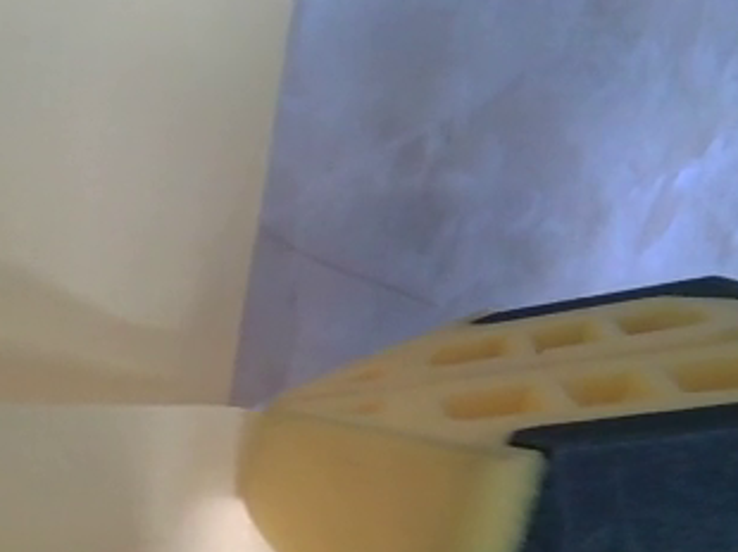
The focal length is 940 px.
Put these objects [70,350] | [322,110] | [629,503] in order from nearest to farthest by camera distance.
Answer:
1. [629,503]
2. [70,350]
3. [322,110]

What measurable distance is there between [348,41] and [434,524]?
78 mm

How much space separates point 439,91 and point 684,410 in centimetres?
8.6

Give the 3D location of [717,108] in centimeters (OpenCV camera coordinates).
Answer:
(9.5, -4.6, 27.7)

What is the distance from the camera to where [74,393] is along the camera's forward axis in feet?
0.357

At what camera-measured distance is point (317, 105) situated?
0.448 feet

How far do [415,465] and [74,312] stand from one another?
0.044 metres

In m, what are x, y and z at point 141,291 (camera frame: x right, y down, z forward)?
(-0.028, 0.002, 0.115)

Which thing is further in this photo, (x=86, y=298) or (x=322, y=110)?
(x=322, y=110)

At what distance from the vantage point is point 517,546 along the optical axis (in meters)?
0.081

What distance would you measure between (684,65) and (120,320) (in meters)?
0.184

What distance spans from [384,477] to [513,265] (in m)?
0.106

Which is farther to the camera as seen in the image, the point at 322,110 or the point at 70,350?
the point at 322,110

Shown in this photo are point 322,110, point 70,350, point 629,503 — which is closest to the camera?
point 629,503

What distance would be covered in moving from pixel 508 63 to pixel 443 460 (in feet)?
0.356

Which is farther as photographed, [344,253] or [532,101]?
[532,101]

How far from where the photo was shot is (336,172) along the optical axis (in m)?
0.143

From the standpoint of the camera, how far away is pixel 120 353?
0.114 m

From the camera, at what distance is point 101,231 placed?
0.108 m

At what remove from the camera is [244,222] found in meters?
0.128

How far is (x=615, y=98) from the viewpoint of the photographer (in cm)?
21.9

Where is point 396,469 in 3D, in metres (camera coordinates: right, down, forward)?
(0.003, 0.019, 0.093)

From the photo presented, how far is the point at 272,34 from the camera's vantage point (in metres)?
0.126
